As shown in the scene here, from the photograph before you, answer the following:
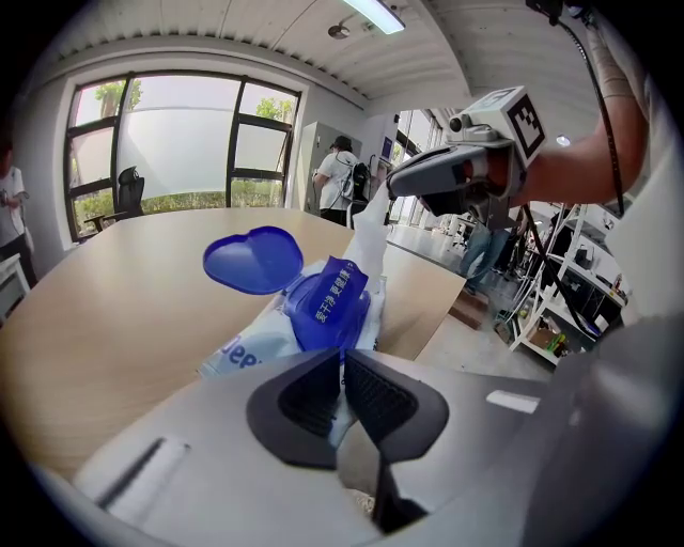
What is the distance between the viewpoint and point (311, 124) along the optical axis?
1.886 meters

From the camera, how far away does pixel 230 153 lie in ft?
6.045

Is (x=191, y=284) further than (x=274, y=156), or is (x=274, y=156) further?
(x=274, y=156)

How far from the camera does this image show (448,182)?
0.410 feet

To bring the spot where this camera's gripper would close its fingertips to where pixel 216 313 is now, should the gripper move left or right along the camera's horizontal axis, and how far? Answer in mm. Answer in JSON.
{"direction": "left", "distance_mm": 155}

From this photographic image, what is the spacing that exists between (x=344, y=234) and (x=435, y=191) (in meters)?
0.474

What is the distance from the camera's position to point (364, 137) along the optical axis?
2.856m

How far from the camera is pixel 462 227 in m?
3.933

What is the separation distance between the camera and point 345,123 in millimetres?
2463

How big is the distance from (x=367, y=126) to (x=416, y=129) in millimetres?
2754

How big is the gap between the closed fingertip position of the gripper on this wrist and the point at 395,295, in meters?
0.184

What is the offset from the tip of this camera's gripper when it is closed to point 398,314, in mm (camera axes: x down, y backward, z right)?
(13, -115, 76)

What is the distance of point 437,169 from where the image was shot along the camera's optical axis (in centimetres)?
12.1

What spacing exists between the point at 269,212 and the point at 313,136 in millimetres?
1956

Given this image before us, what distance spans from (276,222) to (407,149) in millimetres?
5650

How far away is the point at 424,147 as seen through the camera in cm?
467.3

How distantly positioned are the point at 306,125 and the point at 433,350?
348.8cm

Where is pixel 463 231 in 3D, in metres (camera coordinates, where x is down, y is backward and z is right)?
(-1.109, -3.943, 3.539)

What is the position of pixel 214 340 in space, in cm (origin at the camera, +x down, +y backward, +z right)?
(7.1, -12.8, -12.6)

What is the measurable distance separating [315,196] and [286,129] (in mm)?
1382

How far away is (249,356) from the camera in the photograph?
11.0cm

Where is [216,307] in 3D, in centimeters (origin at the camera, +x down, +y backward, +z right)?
(4.7, -16.7, -15.4)

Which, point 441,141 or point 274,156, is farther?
point 441,141

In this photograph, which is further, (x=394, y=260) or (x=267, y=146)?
(x=267, y=146)

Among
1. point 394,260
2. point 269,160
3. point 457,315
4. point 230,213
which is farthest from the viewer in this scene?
point 269,160

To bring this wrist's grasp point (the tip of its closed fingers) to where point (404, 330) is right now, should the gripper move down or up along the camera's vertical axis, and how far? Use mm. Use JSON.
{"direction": "down", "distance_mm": 28}

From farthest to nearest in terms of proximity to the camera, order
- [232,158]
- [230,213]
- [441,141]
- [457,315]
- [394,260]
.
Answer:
1. [441,141]
2. [232,158]
3. [457,315]
4. [230,213]
5. [394,260]
